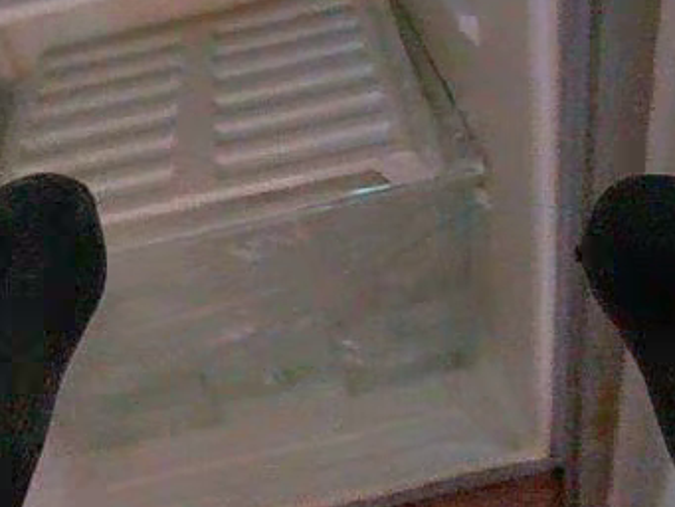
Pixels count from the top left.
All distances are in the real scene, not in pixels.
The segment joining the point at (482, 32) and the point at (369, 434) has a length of 0.35 meters.
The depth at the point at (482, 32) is 0.42 meters.
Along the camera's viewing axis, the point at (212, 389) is 0.67 meters out.
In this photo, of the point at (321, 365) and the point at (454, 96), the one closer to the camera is the point at (454, 96).
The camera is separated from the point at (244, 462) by 0.65 meters.
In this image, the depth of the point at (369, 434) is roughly 0.65 meters.
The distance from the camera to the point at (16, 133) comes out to 0.58 meters.
